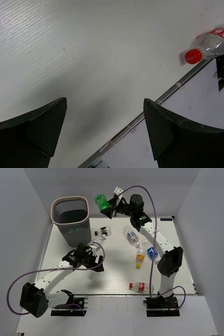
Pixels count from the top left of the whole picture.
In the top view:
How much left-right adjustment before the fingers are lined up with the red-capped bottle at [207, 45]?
Just about 21.0 centimeters right.
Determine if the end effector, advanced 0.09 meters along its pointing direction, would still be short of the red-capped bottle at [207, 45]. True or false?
True.
